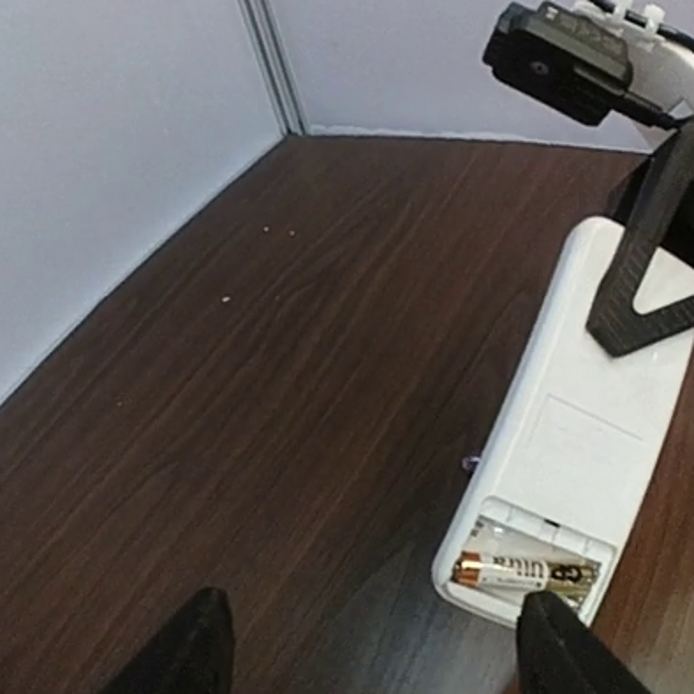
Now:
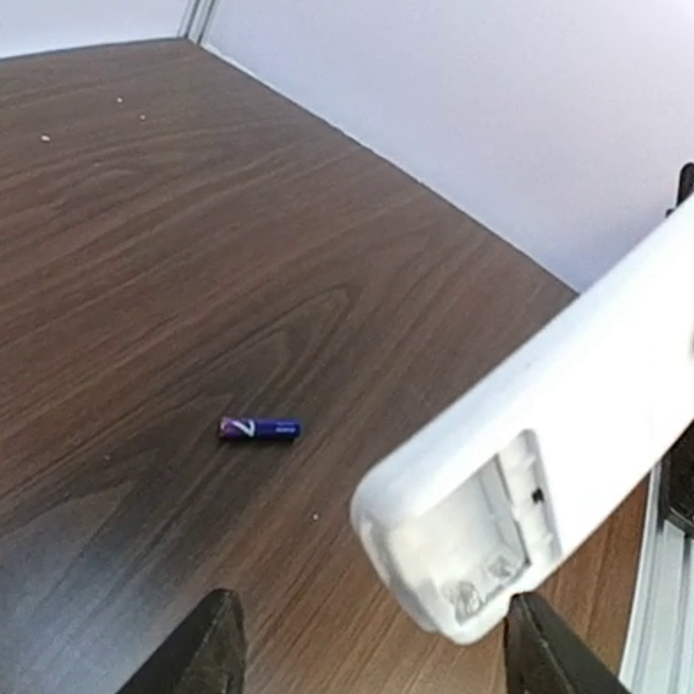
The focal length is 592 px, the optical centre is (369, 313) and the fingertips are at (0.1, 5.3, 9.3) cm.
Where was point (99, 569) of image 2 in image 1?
[408, 618]
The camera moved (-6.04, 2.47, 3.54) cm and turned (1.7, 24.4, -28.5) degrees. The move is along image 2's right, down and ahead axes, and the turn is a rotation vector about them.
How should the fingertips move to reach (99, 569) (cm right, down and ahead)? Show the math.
Same point in image 1: (408, 618)
Lens distortion: too large to triangulate
Estimated depth ~ 21.2 cm
Right of the camera ~ -11.2 cm
Down from the camera ~ 10.6 cm
Offset = (right, down, depth) - fingertips = (-11.2, 10.6, 21.2) - (0.1, 5.3, 9.3) = (-11.3, 5.3, 11.9) cm
Between the fingers? no
